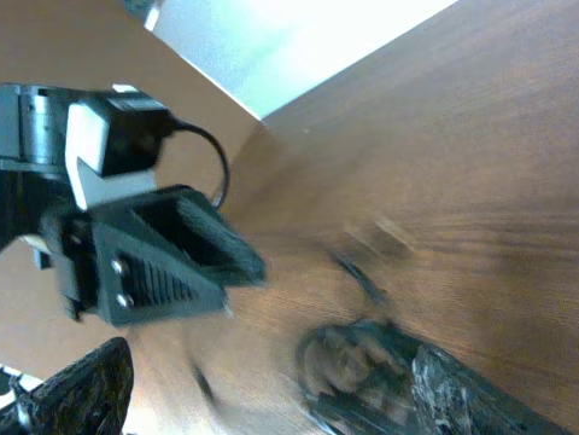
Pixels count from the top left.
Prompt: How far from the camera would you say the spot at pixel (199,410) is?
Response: 46.7 centimeters.

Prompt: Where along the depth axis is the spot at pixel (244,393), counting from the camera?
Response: It's roughly 41.8 centimeters from the lens.

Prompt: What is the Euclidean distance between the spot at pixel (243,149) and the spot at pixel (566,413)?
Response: Estimated: 94.5 centimeters.

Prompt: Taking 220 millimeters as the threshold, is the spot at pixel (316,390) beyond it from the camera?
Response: yep

